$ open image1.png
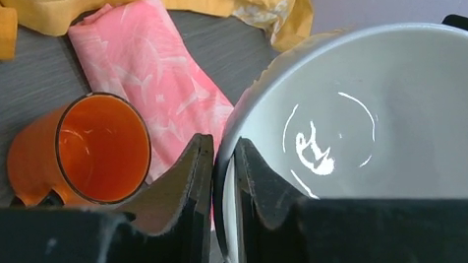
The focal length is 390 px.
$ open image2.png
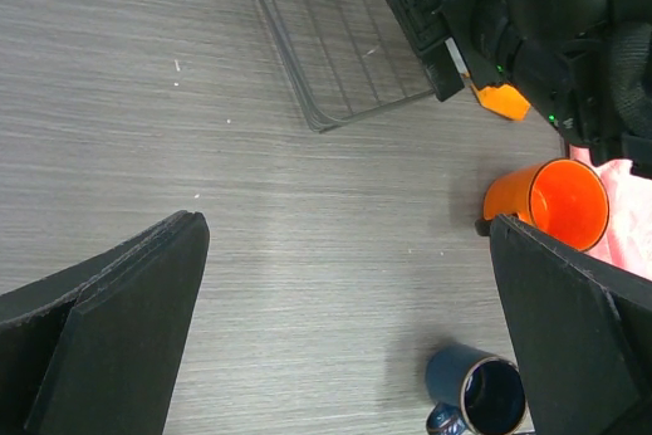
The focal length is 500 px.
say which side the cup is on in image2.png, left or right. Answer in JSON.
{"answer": "right"}
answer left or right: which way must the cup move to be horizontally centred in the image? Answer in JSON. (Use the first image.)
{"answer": "right"}
